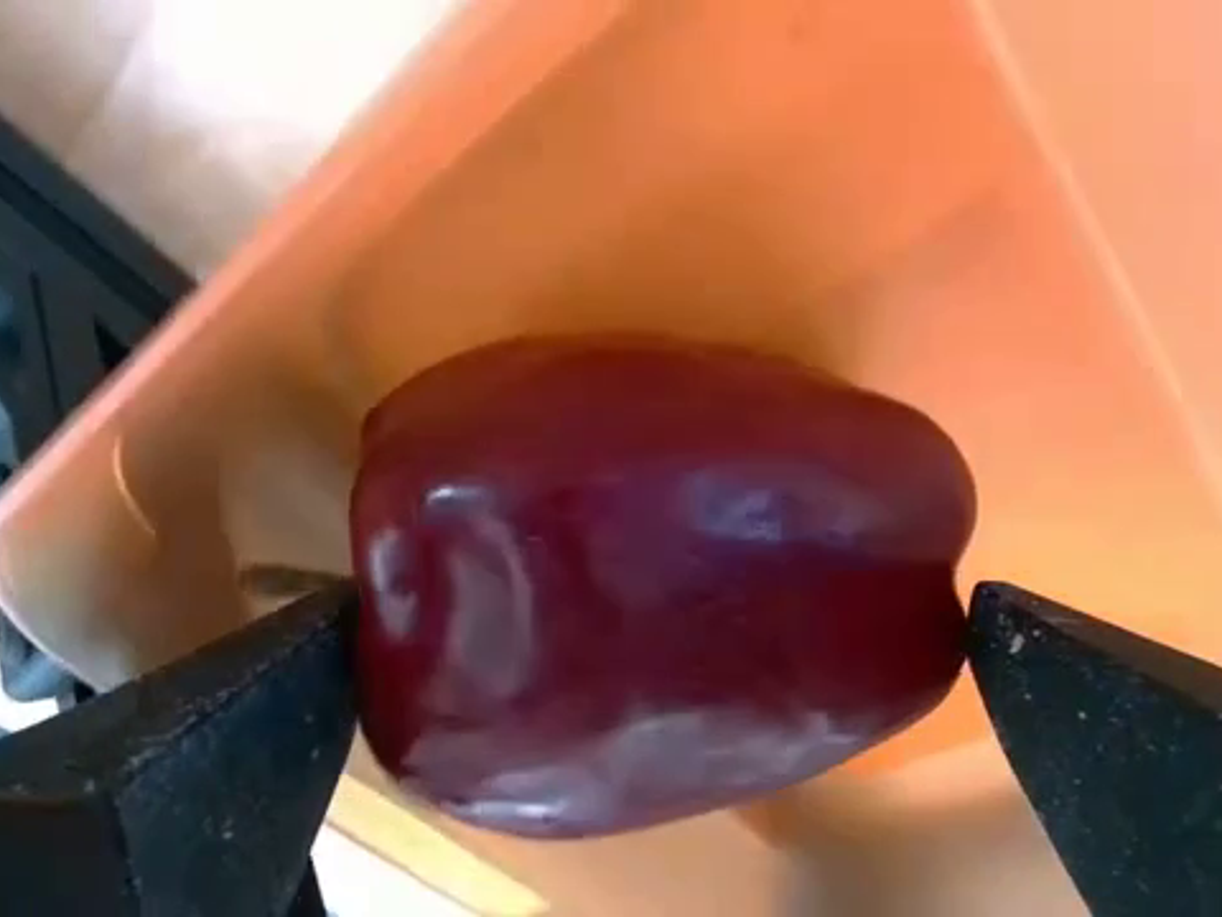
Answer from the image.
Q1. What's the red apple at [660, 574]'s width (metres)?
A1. 0.074

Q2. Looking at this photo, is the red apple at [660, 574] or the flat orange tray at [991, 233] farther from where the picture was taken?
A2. flat orange tray

